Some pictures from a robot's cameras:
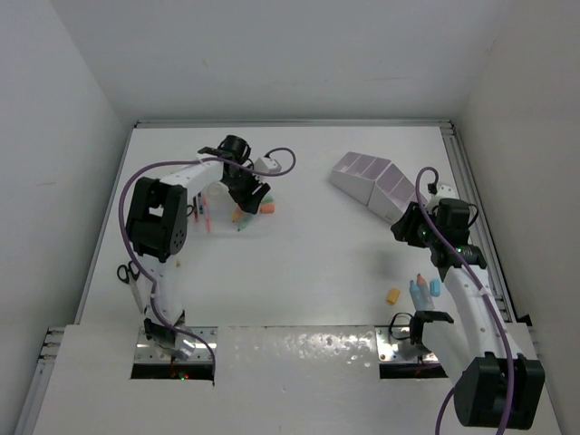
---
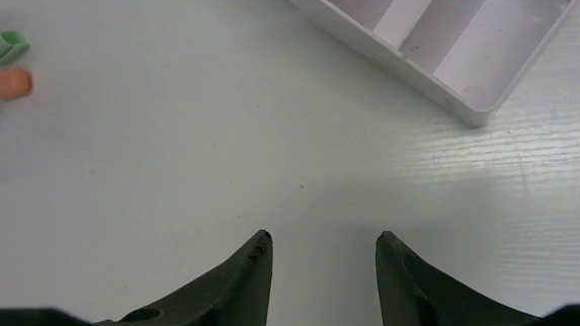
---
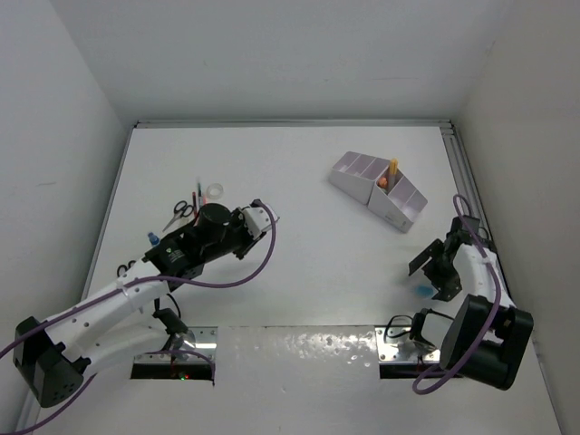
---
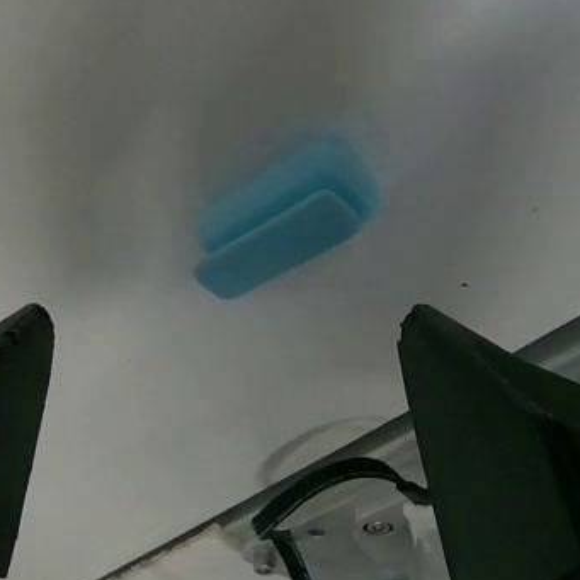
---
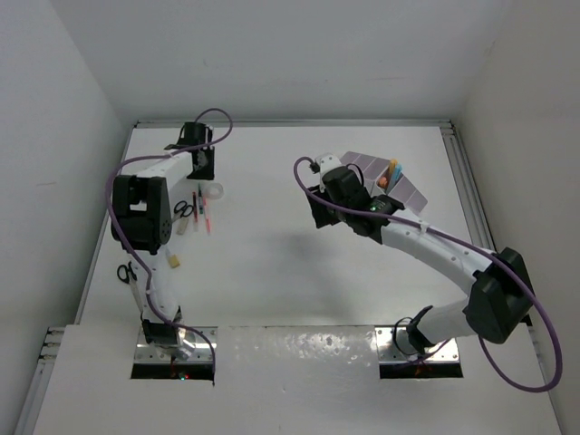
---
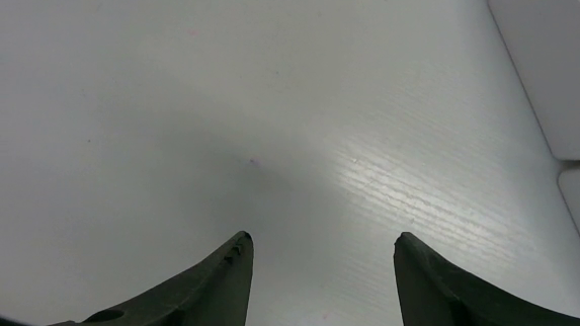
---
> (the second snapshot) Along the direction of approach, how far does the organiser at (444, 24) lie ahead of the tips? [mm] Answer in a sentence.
Looking down the gripper's axis, the fingertips are behind the organiser at (444, 24) by 113mm.
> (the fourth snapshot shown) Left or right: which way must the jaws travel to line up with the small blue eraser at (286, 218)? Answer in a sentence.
The lateral correction needed for the small blue eraser at (286, 218) is to the right.
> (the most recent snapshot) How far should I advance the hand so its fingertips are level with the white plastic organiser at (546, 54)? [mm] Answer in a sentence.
In the gripper's forward direction, the gap from the tips to the white plastic organiser at (546, 54) measures 151mm.
